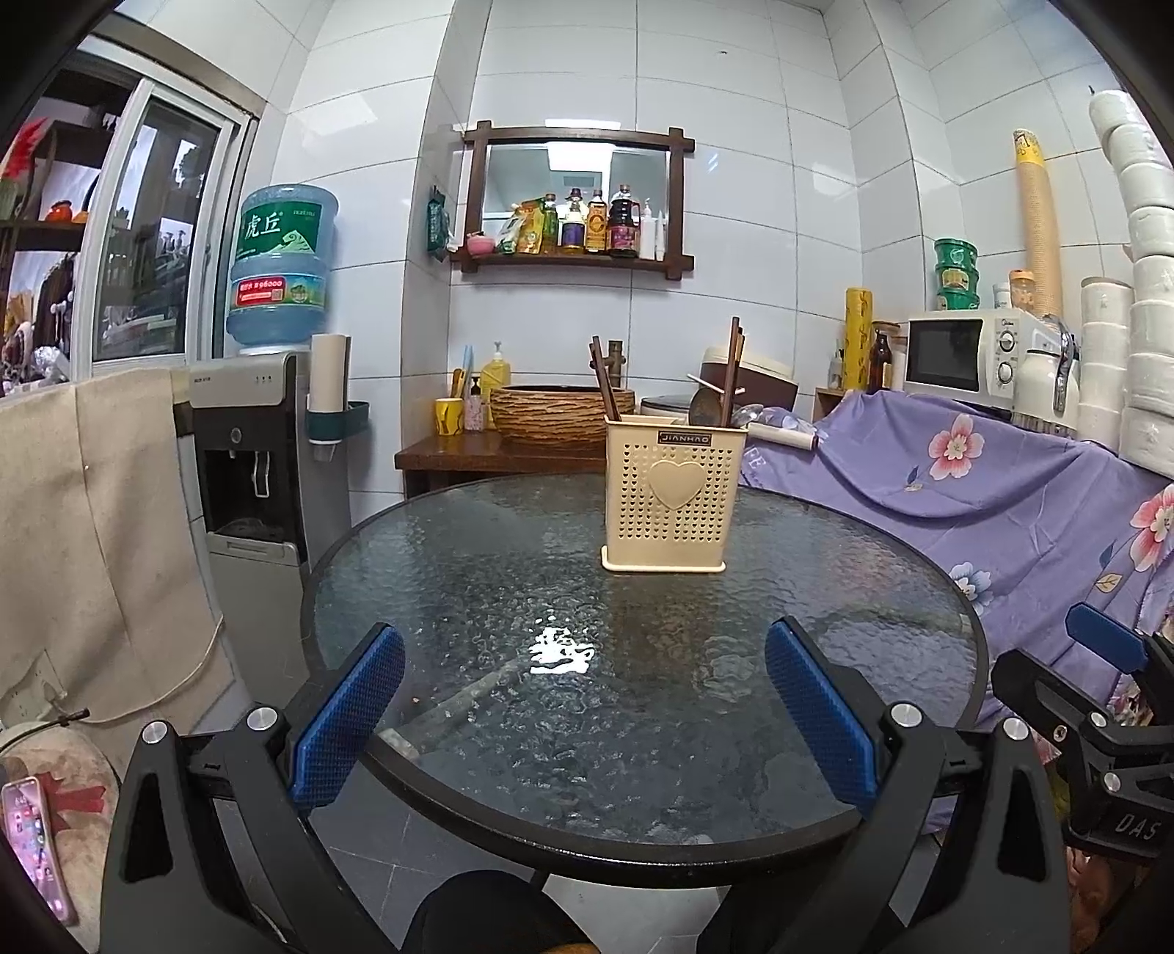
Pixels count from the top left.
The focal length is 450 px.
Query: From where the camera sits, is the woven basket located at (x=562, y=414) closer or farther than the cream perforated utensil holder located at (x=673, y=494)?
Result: farther
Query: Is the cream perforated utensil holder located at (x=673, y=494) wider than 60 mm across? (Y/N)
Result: Y
